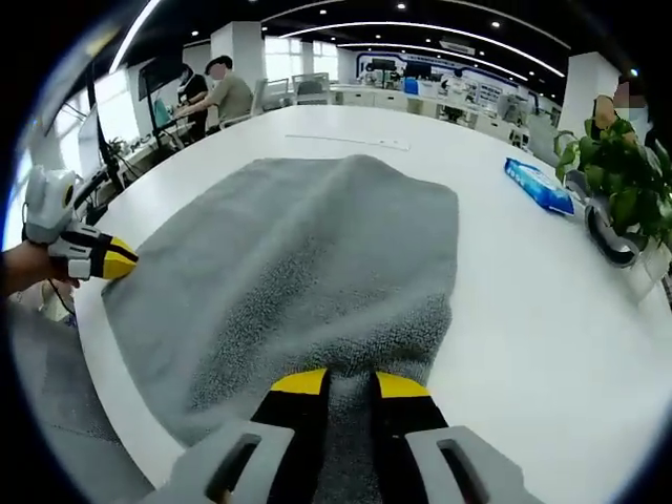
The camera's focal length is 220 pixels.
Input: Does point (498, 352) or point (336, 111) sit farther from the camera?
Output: point (336, 111)
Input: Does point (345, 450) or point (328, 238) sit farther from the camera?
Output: point (328, 238)
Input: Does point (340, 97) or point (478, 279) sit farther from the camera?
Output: point (340, 97)
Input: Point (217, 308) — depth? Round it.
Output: about 0.13 m
